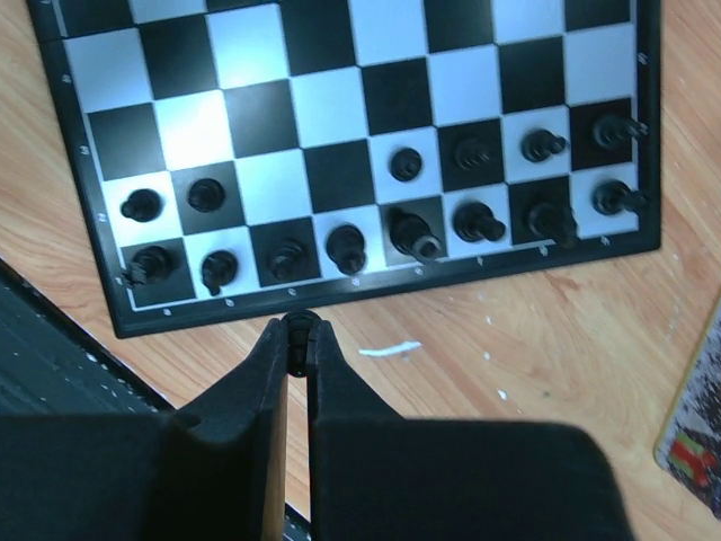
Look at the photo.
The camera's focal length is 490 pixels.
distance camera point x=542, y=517 3.1 cm
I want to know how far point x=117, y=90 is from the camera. 20.9 cm
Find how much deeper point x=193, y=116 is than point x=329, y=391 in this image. 12.7 cm
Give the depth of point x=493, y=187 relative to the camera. 23.7 cm
